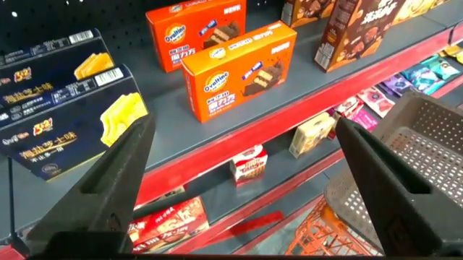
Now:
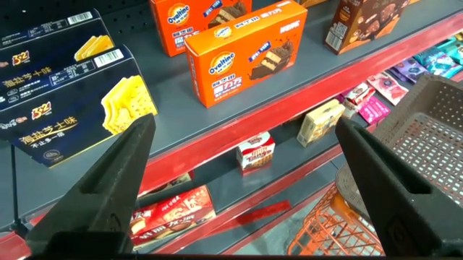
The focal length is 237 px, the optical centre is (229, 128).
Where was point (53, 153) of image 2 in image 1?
[51, 167]
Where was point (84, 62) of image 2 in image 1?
[85, 80]
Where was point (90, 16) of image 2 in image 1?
[91, 35]
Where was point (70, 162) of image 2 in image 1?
[67, 175]
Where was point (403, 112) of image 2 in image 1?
[388, 126]
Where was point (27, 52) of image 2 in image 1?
[29, 69]
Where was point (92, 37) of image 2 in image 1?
[92, 54]
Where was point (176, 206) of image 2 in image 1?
[170, 218]
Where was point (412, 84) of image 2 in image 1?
[398, 97]
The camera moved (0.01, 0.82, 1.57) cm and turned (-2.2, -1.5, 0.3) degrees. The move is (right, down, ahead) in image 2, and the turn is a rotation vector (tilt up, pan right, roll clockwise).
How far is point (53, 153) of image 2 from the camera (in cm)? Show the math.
Match in image 1: (51, 167)
Lens distortion: small
Without the rotation = (51, 167) rotated by (2.2, 1.5, -0.3) degrees = (62, 158)
Disparity in x = 62 - 53 = 9 px, too small to triangulate
Estimated depth ≈ 29.1 cm
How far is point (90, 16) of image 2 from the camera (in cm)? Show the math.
Match in image 1: (91, 35)
Lens distortion: small
Without the rotation = (91, 35) rotated by (2.2, 1.5, -0.3) degrees = (97, 27)
Disparity in y = 27 - 16 = 11 px
Pixels from centre = 27 - 128 = -101 px
Depth = (focal length × move down - pixels from centre × move ahead) / disparity = (237 × 0.82 - (-101) × 1.57) / 11 = (194.34 - (-158.57)) / 11 = 352.91 / 11 = 32.1 cm
